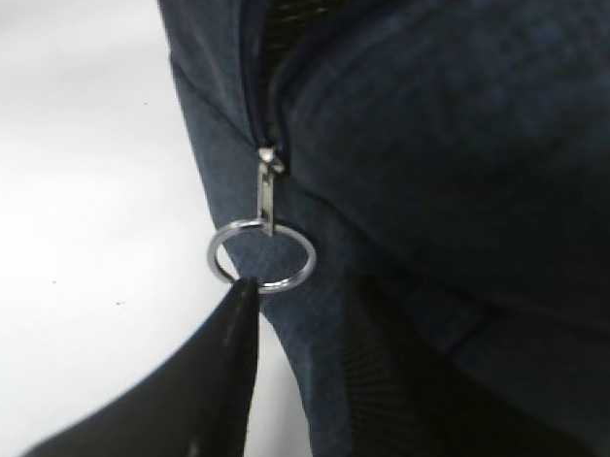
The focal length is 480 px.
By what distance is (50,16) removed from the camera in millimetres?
358

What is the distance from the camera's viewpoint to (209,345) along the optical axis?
86mm

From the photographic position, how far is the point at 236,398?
8.8 centimetres

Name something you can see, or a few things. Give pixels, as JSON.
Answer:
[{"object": "silver zip ring", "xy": [261, 255]}]

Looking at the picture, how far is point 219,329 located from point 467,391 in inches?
1.77

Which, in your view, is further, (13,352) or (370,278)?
(13,352)

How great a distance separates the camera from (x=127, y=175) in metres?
0.251

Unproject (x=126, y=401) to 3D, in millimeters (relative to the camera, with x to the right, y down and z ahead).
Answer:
(-26, 25, 70)

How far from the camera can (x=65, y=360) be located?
0.599 ft

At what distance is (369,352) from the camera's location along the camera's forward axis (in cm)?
9.3

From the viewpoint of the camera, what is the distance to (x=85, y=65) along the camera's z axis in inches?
12.50

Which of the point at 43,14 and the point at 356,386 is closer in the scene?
the point at 356,386

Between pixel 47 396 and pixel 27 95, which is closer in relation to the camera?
pixel 47 396

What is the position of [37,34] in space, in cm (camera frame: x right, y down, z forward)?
(-19.1, -13.9, 33.9)

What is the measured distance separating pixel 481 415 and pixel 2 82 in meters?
0.337

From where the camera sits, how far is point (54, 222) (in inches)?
8.97

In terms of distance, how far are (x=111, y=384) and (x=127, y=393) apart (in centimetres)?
11.6

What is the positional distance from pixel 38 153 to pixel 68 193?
0.039 metres
